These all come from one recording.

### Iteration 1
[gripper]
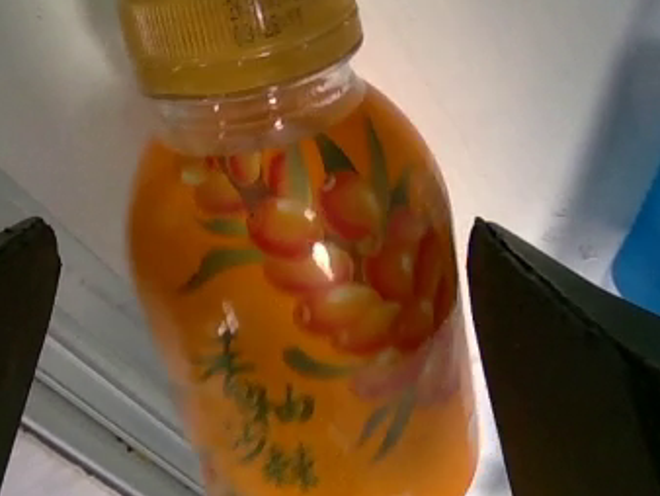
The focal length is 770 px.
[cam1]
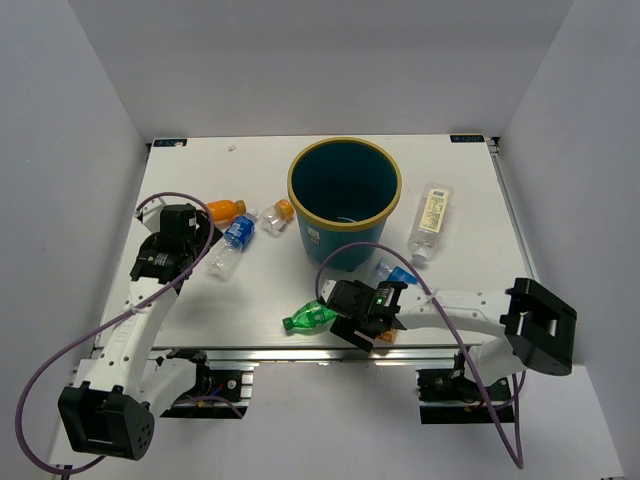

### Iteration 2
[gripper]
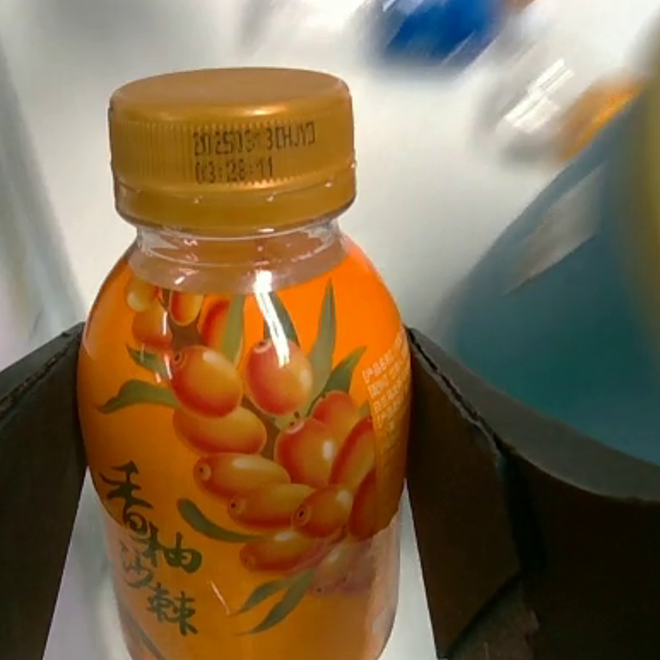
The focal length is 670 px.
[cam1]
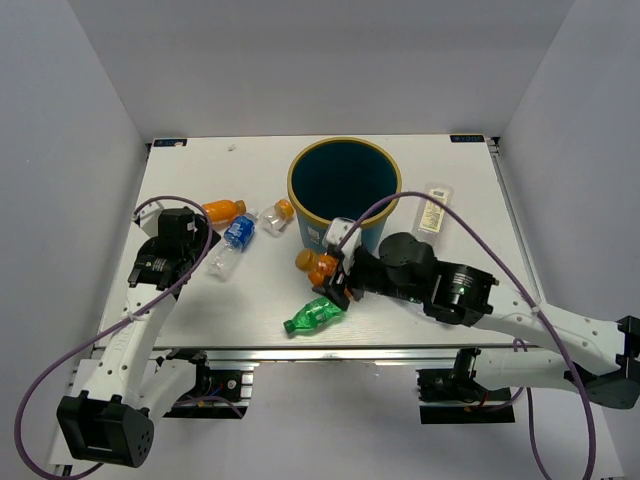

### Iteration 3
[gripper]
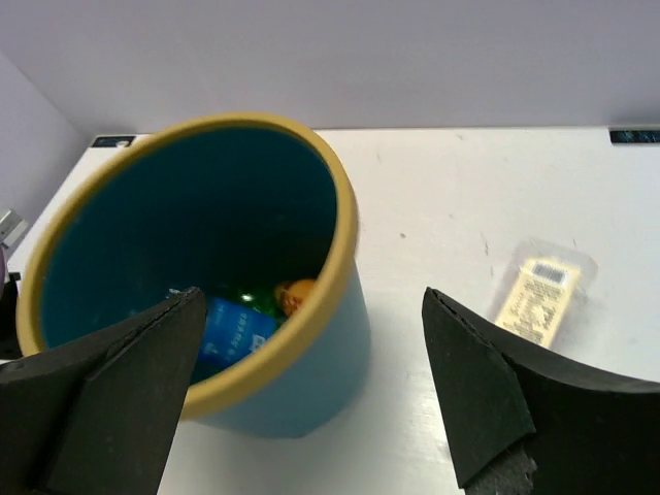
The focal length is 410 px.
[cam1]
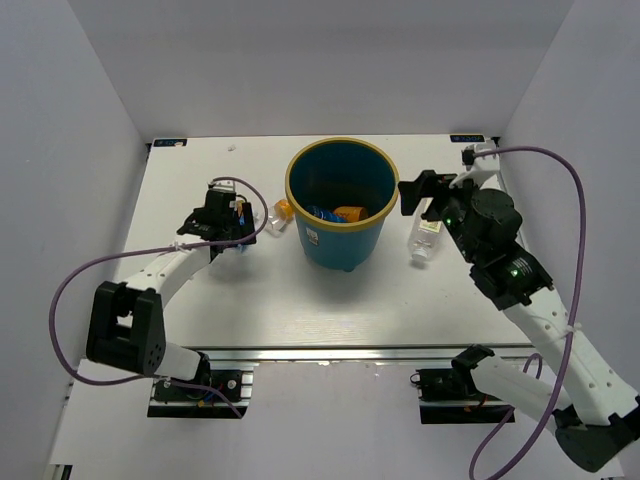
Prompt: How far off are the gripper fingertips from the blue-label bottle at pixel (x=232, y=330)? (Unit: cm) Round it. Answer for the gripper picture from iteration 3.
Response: My estimate: 25 centimeters.

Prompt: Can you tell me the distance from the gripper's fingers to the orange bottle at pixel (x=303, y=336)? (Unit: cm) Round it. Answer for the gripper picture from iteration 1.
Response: The gap is 3 centimeters.

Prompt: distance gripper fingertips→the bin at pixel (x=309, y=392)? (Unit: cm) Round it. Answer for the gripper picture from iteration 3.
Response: 21 centimeters in a straight line.

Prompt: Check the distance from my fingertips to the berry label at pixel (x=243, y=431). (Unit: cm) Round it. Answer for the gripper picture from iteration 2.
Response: Around 5 centimeters, I'd say.

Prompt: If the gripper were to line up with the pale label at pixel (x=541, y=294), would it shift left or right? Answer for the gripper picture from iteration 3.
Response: From what I can see, right.

